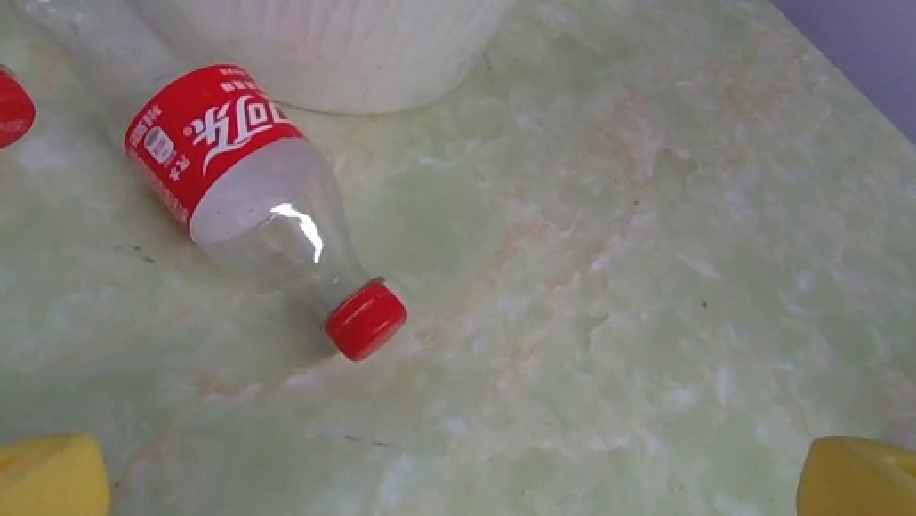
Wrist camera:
To set a sponge in the same half of the image as the bottle at 232,166, should the robot put it in the right or left half? -> left
Turn the picture a quarter turn counterclockwise: would the bottle at 232,166 be below or above the red cap at 374,312? -> below
